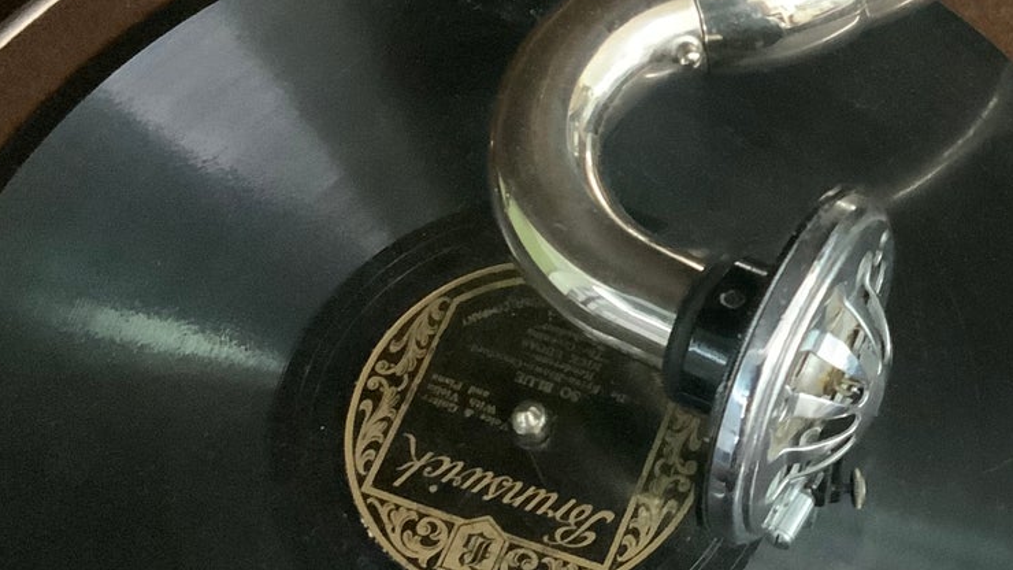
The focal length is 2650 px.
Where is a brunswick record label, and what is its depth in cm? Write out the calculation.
Position in the image: (512, 447)
Edge pixels: (364, 370), (674, 530)
Size in the image = sqrt((674 - 364)^2 + (530 - 370)^2) = 349 px
Actual size: about 6.5 cm
Depth = focal length * actual size / size in the image = 2650 * 6.5 / 349 = 49.4 cm
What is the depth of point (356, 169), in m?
0.521
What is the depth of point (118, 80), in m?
0.517
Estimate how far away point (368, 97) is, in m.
0.525
